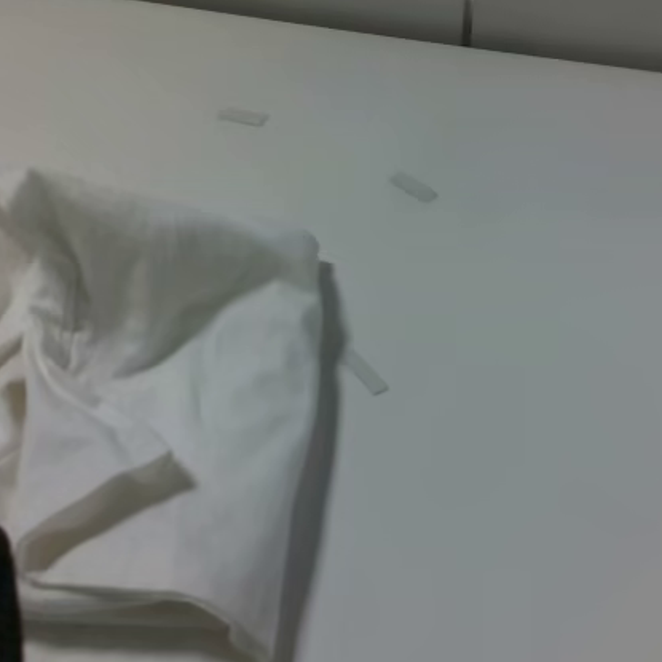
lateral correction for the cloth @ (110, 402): left: 11.1 cm
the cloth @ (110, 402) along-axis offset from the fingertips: 29.2 cm
